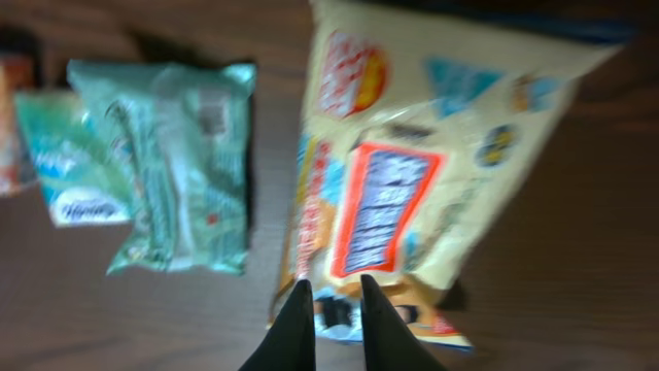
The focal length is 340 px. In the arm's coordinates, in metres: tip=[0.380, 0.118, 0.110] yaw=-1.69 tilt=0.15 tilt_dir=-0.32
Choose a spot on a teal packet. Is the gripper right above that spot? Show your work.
Teal packet: pixel (177, 106)
Where the gripper would land: (321, 186)
Gap right in the image ≈ -0.069 m
Gap up in the image ≈ 0.050 m
Image right, in the arm's axes = (cos(yaw), sin(yaw)) = (cos(-1.69), sin(-1.69)) = (-0.119, -0.993)
Image up, in the arm's axes = (-sin(yaw), cos(yaw)) = (0.993, -0.119)
Move = gap right · image right + gap up · image up = -0.069 · (-0.119, -0.993) + 0.050 · (0.993, -0.119) = (0.058, 0.063) m
Target = tip + move = (0.380, 0.118) + (0.058, 0.063) = (0.438, 0.181) m
Length of the move = √(0.058² + 0.063²) = 0.086 m
Lined up (within 0.02 m)? 0.086 ≥ 0.02, so no
